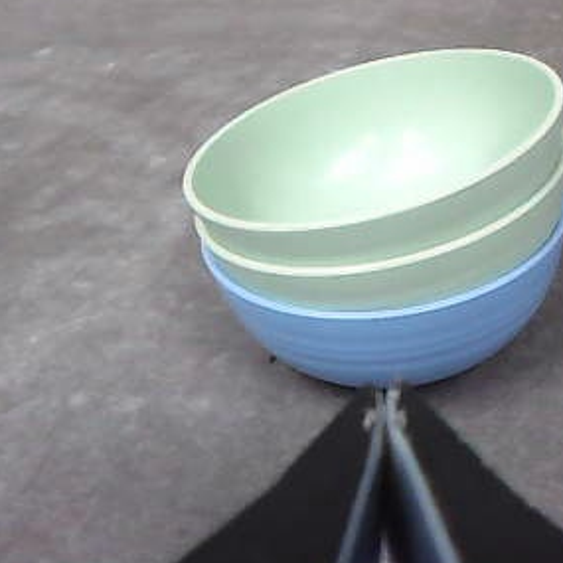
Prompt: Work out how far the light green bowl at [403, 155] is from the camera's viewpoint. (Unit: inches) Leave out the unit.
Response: 14.4

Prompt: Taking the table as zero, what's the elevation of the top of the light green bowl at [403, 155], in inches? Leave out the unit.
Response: 3.7

